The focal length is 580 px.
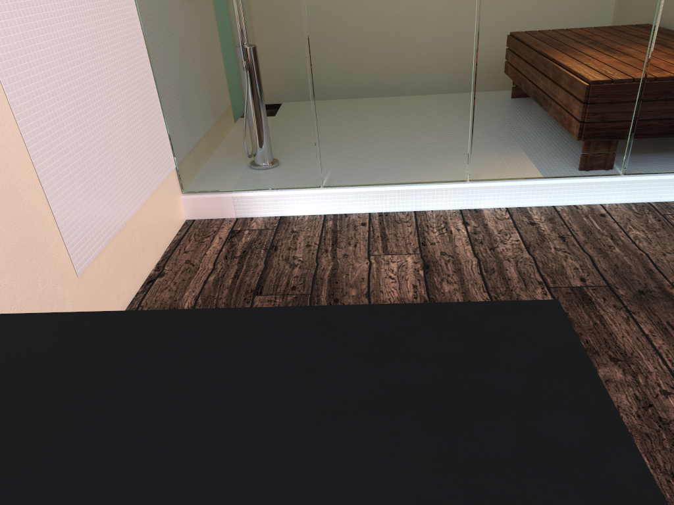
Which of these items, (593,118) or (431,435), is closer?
(431,435)

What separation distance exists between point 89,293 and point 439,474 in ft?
5.62

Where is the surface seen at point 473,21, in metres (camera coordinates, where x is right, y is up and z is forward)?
(0.55, 1.02, 2.33)

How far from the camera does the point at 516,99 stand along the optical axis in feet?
8.14

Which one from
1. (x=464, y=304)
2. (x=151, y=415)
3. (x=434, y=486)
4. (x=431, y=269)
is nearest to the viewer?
(x=434, y=486)

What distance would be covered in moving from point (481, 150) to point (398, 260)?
0.69m

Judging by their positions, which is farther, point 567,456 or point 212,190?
point 212,190

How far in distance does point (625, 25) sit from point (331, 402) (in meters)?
2.43

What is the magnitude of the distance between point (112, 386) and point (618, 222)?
8.10 feet

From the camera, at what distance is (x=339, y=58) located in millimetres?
2433

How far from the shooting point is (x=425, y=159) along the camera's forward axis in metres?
2.65

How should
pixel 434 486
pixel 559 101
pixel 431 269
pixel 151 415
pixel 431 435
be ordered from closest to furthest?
pixel 434 486, pixel 431 435, pixel 151 415, pixel 431 269, pixel 559 101

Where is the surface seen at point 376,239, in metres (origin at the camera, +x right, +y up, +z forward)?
(0.17, 0.16, 2.52)

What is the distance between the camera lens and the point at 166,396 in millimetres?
490

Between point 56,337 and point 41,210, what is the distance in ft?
3.98

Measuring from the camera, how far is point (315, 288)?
7.17ft

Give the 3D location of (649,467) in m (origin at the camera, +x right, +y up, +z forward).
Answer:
(0.74, -0.45, 1.38)

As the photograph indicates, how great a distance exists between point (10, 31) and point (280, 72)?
45.1 inches

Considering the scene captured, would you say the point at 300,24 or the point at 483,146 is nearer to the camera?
the point at 300,24

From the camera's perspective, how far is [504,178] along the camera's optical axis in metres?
2.67

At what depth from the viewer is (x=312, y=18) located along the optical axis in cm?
236

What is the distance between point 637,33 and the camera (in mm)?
2322

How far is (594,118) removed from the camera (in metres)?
2.51
